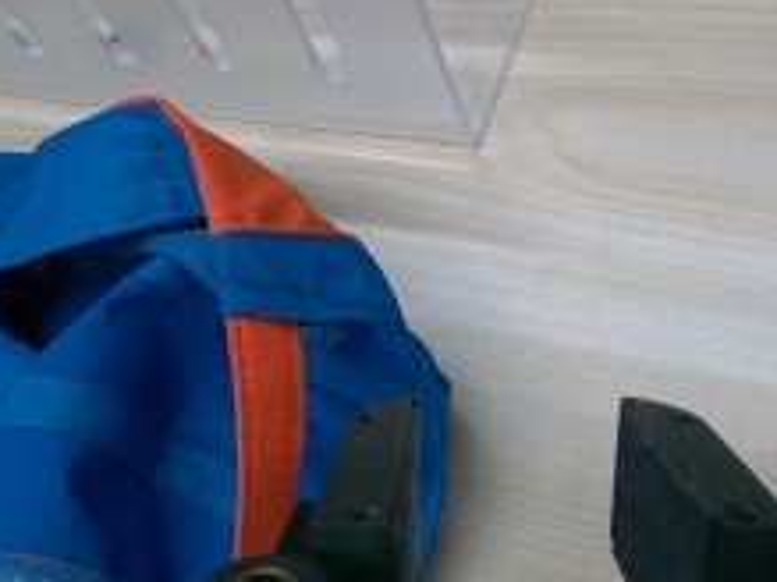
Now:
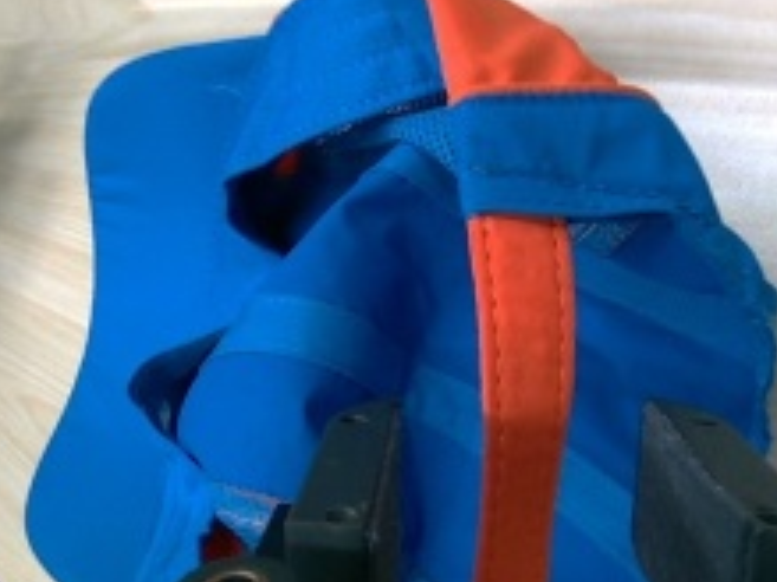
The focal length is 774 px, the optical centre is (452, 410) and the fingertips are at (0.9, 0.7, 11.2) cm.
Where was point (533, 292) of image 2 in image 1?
[275, 373]
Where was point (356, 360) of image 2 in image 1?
[115, 435]
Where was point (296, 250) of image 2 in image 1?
[59, 339]
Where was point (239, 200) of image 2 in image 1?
out of view
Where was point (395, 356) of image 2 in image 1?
[150, 433]
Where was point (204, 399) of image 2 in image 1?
out of view
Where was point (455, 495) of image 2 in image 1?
[204, 550]
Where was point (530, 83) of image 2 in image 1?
[271, 225]
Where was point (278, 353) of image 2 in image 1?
[42, 427]
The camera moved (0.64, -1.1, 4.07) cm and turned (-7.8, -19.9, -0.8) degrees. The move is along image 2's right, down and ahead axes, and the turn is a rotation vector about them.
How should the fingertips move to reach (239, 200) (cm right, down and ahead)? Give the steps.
In image 1: out of view, so can't triangulate
Estimated depth ~ 19.9 cm
Right of the camera = (x - centre x) * depth / focal length = (239 - 452) * 19.9 / 774 = -5.5 cm
Down from the camera = (y - centre y) * depth / focal length = (200 - 410) * 19.9 / 774 = -5.4 cm
Offset = (right, down, depth) - fingertips = (-5.5, -5.4, 19.9) - (0.9, 0.7, 11.2) = (-6.4, -6.1, 8.7) cm
Between the fingers? no
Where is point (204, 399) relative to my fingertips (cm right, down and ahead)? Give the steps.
In image 1: out of view, so can't triangulate
Estimated depth ~ 16.6 cm
Right of the camera = (x - centre x) * depth / focal length = (204 - 452) * 16.6 / 774 = -5.3 cm
Down from the camera = (y - centre y) * depth / focal length = (399 - 410) * 16.6 / 774 = -0.2 cm
Offset = (right, down, depth) - fingertips = (-5.3, -0.2, 16.6) - (0.9, 0.7, 11.2) = (-6.2, -0.9, 5.4) cm
Between the fingers? no
